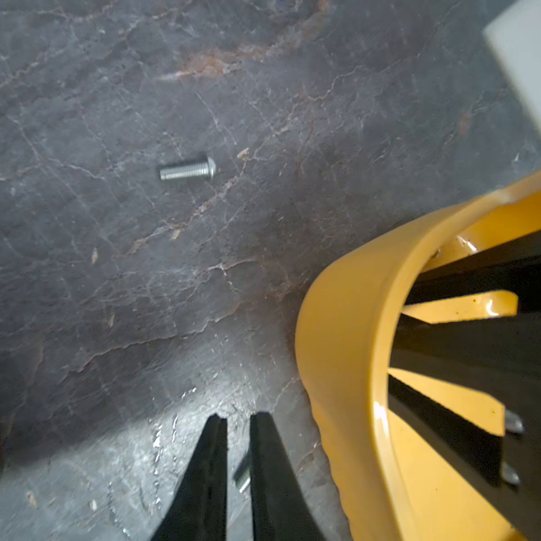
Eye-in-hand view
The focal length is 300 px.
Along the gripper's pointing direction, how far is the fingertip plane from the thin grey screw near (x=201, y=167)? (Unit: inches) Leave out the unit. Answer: 3.0
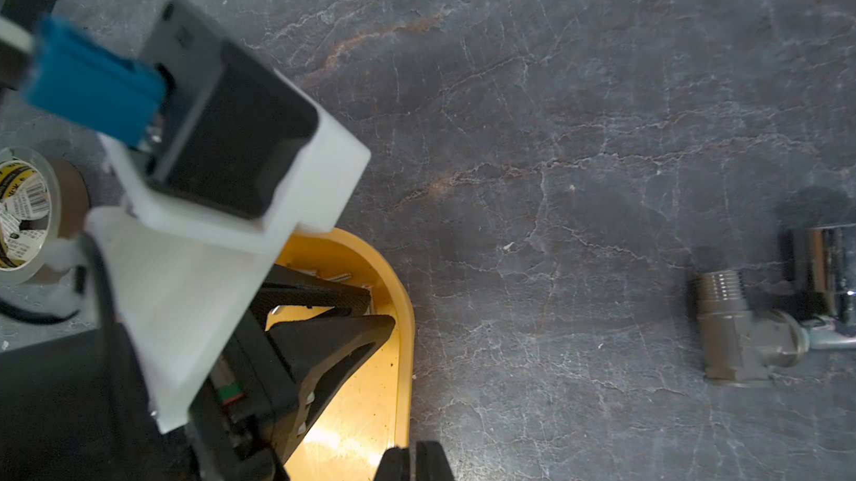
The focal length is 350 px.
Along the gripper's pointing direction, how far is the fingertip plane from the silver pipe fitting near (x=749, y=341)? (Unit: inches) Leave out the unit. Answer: 2.9
